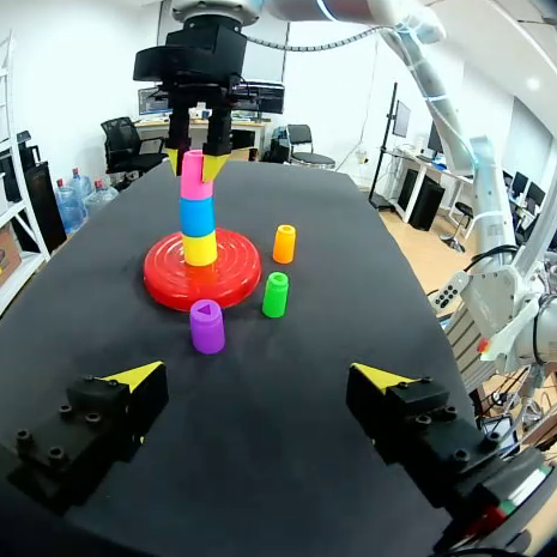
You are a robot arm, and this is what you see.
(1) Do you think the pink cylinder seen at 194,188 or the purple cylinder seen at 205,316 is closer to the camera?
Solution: The purple cylinder
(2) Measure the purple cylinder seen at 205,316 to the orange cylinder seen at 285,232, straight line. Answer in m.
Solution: Around 0.192 m
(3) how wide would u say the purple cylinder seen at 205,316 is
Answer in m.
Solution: Around 0.032 m
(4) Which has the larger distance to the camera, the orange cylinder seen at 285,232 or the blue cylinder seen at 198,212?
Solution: The orange cylinder
